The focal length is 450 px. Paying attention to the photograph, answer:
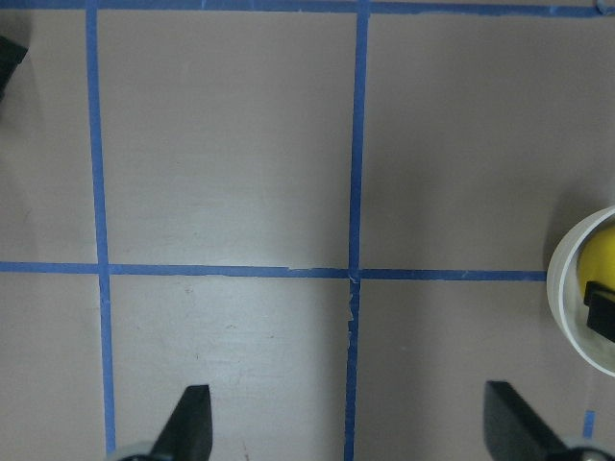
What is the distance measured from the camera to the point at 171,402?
1.456 feet

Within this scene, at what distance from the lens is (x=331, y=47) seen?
39.6cm

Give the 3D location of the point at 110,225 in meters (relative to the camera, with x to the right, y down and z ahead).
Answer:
(-0.187, -0.007, 0.418)

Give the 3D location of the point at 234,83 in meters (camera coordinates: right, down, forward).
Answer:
(-0.067, -0.134, 0.400)

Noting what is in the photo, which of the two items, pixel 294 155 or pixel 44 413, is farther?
pixel 44 413

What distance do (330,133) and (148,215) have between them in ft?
0.61

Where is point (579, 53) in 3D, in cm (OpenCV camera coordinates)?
(24.1, -16.0, 39.6)

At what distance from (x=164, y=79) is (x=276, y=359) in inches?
11.12

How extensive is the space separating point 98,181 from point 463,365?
39.0cm

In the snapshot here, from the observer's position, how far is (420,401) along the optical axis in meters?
0.44

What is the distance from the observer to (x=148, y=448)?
0.45 metres

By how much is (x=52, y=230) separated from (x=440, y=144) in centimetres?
37.1

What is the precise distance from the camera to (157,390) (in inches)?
17.40

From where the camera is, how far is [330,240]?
0.42 m

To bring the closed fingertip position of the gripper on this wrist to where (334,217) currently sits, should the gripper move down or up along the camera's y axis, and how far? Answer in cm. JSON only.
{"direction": "up", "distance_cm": 7.1}

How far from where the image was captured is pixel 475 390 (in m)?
0.44

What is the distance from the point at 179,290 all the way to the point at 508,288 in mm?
315

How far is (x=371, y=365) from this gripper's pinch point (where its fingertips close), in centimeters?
29.1

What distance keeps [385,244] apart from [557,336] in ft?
0.63

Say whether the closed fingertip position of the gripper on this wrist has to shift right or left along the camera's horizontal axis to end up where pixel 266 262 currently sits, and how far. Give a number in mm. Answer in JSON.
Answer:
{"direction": "left", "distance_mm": 54}

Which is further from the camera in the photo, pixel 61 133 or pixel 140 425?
pixel 140 425

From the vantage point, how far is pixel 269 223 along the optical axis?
418 millimetres

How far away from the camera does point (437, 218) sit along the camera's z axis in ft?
1.37

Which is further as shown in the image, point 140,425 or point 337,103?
point 140,425

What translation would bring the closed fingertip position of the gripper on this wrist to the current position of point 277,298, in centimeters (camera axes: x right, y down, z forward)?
(-4.4, 0.6, 26.8)
